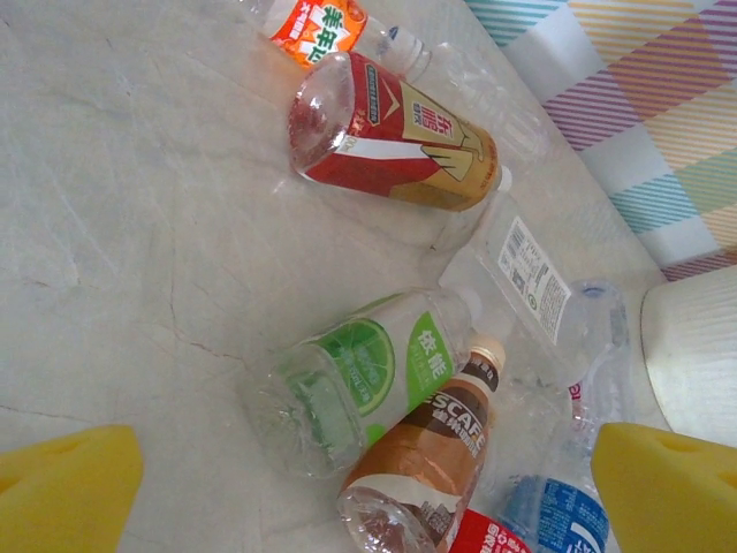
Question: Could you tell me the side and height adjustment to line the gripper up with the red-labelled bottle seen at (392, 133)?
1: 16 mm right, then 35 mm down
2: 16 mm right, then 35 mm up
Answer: 2: 16 mm right, then 35 mm up

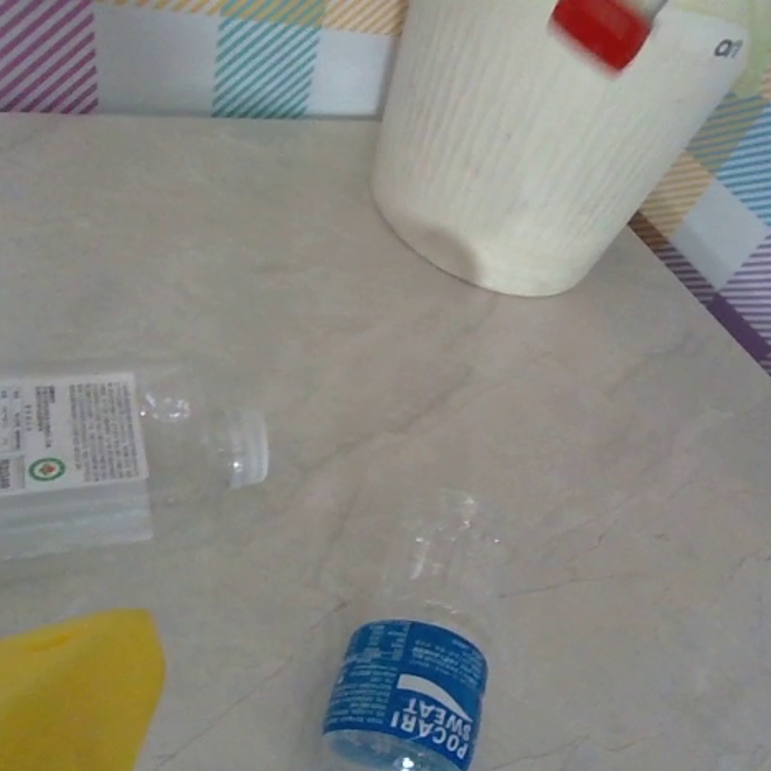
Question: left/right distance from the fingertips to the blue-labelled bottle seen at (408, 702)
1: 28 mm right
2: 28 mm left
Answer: 2: 28 mm left

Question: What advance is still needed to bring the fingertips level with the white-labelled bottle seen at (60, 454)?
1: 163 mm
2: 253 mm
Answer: 1: 163 mm

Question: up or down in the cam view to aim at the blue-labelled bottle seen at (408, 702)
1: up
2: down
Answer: 2: down

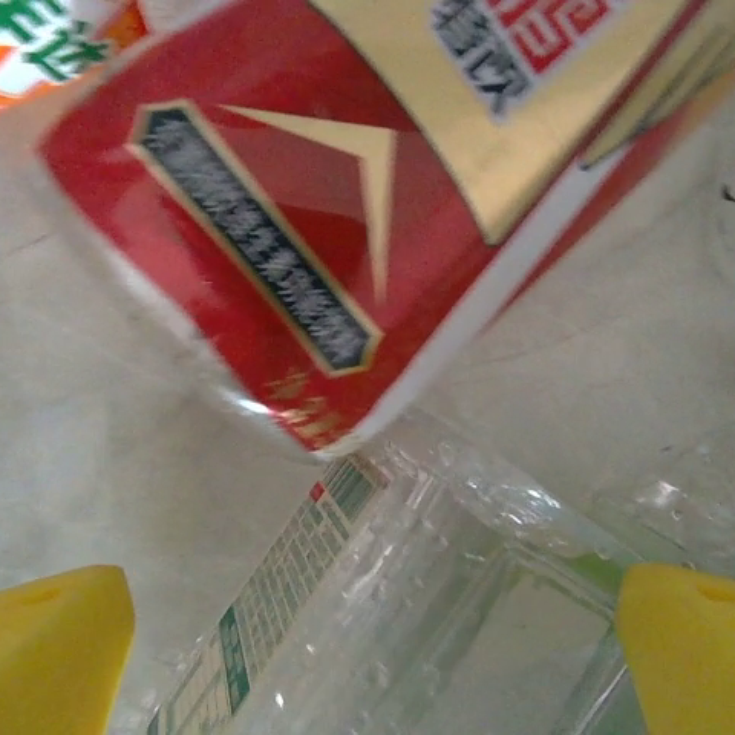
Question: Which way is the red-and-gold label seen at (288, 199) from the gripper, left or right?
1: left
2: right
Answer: 1: left

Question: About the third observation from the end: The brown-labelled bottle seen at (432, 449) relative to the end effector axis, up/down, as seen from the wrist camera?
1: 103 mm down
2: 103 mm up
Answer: 1: 103 mm down

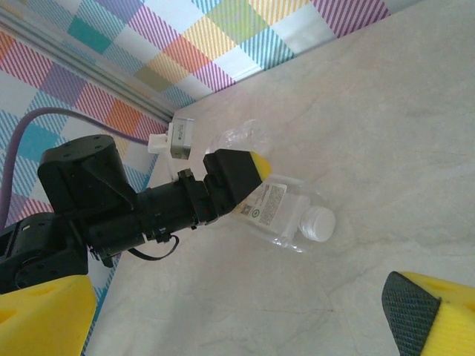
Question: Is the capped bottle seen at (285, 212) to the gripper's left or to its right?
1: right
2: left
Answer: 1: right

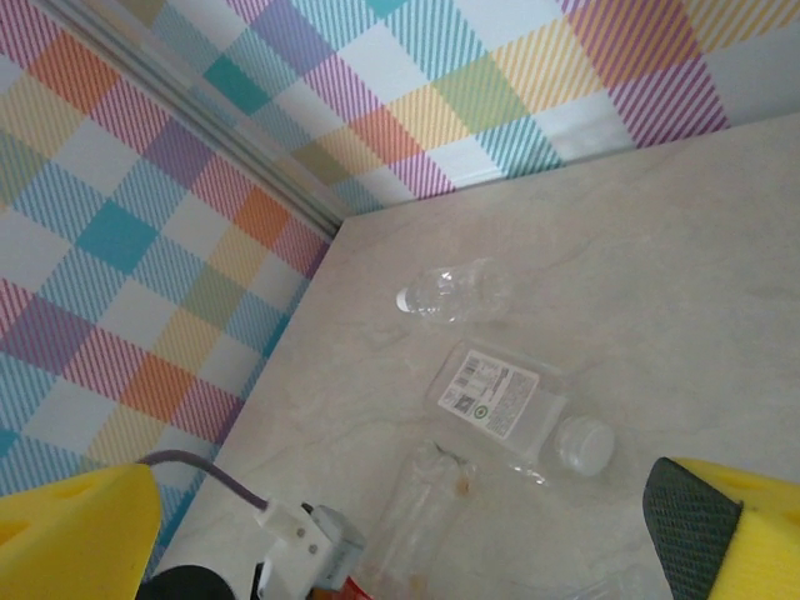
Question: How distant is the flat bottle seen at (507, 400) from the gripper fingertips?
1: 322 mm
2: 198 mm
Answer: 1: 322 mm

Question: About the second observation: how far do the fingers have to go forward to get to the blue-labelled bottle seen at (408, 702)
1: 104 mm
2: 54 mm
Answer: 1: 104 mm

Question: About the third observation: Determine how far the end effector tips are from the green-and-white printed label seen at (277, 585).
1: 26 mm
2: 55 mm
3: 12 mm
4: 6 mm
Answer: 2: 55 mm

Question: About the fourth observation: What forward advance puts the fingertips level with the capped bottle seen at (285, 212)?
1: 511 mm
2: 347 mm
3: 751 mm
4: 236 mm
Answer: 4: 236 mm

